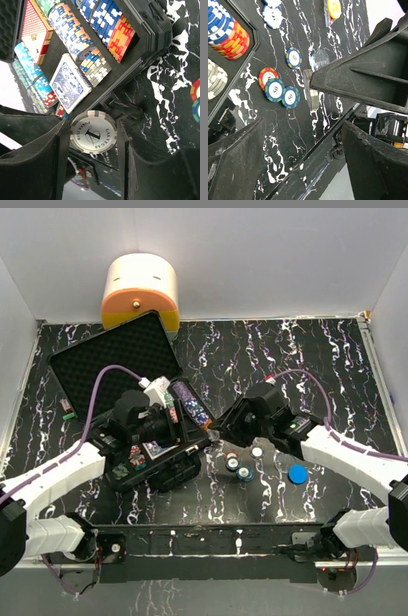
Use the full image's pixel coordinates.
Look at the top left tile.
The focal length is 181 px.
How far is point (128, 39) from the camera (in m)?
0.171
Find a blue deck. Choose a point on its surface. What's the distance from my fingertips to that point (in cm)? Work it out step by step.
Where the fingertips would meet: pixel (93, 123), depth ≈ 14.9 cm
Blue deck: pixel (69, 83), depth ≈ 27.6 cm
Forward = object depth − fingertip depth = 27.6 − 14.9 = 12.7 cm
Right of the fingertips ≈ -4.3 cm
Down from the fingertips ≈ -4.6 cm
Total distance = √(forward² + right² + down²) = √(12.7² + (-4.3)² + (-4.6)²) = 14.2 cm
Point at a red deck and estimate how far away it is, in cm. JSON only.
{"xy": [35, 31], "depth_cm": 28.9}
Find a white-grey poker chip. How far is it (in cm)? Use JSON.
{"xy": [94, 131], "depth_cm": 14.8}
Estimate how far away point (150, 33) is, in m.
0.161
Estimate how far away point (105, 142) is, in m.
0.151
